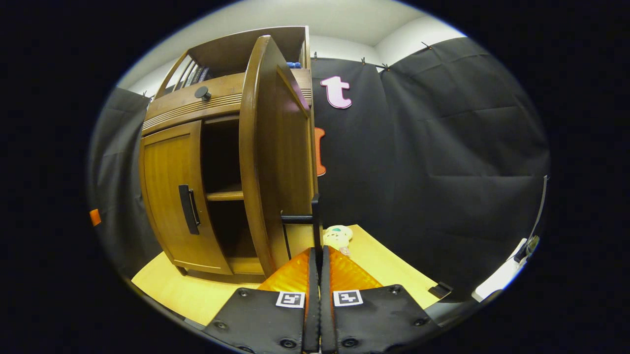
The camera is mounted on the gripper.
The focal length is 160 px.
Which one is closer up, the spot at <406, 168> or the small soft toy located at <337, 236>? Return JSON.
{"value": "small soft toy located at <337, 236>"}
i need the depth for the spot at <406, 223>
(Unit: centimeters) Return JSON.
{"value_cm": 90.9}
How far is the spot at <436, 233> from where the picture was taken, in centimeters? Return JSON.
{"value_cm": 67.3}
Give the range difference of the spot at <386, 150> relative to the spot at <428, 224>. (Unit: centimeters) Return JSON.
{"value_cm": 25.9}
